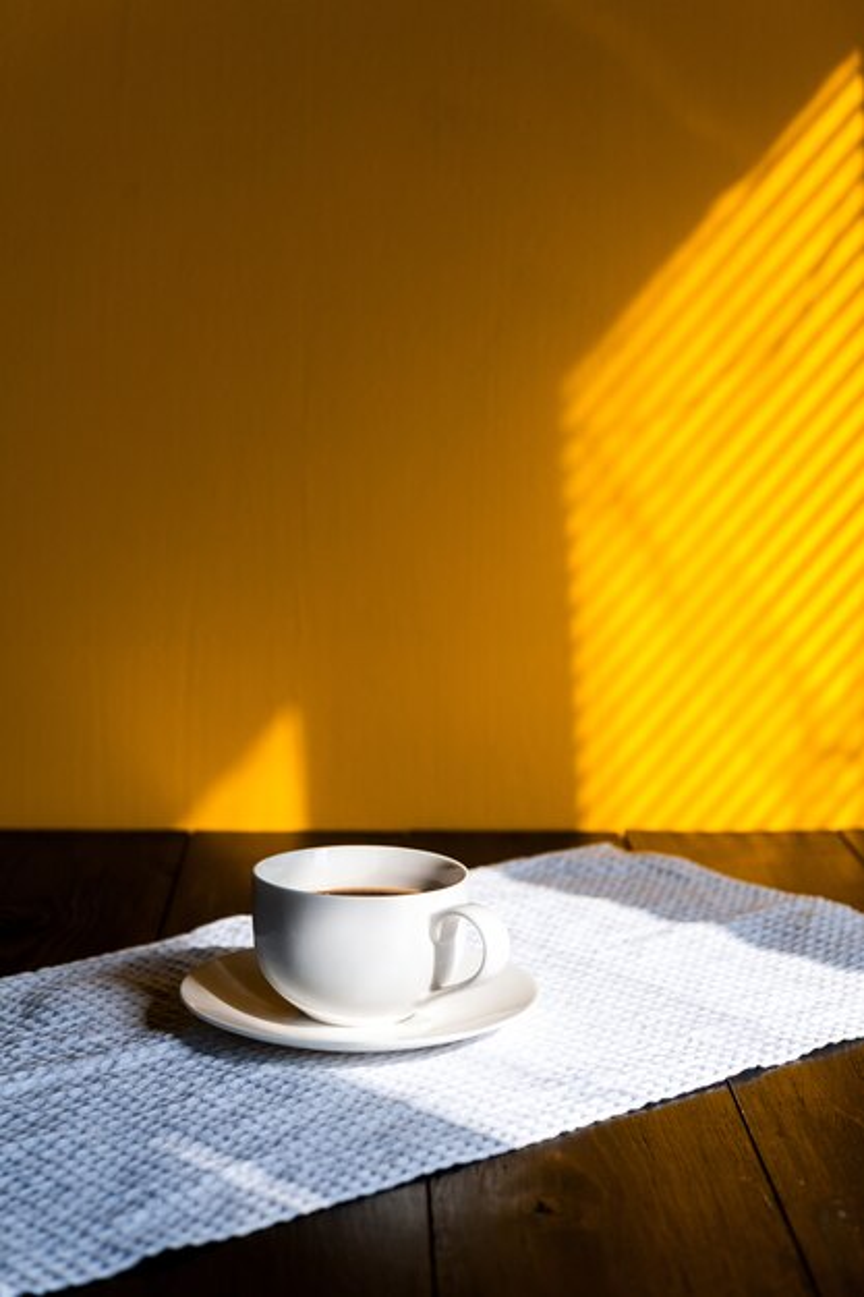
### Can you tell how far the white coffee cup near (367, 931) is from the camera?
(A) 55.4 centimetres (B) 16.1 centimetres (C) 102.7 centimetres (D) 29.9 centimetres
C

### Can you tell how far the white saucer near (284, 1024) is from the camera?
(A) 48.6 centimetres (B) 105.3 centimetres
B

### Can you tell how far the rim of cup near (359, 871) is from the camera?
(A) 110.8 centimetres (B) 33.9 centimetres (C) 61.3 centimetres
A

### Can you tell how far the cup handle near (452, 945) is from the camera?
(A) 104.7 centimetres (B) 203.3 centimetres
A

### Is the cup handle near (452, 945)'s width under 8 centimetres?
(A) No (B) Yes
B

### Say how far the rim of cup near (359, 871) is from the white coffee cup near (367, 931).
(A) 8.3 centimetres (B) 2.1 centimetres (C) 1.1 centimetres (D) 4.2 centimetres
A

